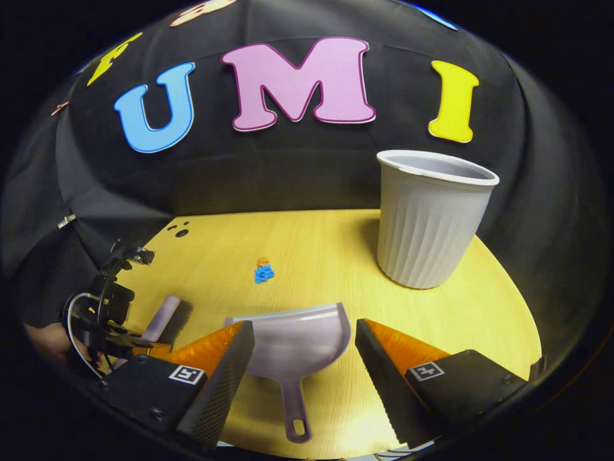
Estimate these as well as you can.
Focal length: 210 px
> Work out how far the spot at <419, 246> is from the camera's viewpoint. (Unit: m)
0.302 meters, roughly.
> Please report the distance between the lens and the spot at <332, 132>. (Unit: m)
0.454 meters, roughly.
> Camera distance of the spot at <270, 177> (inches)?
Looks like 21.9 inches.
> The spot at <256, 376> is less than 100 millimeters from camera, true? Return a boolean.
false
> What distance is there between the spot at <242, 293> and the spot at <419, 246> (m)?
Roughly 0.349 meters.
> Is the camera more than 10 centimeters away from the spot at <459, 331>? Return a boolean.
true
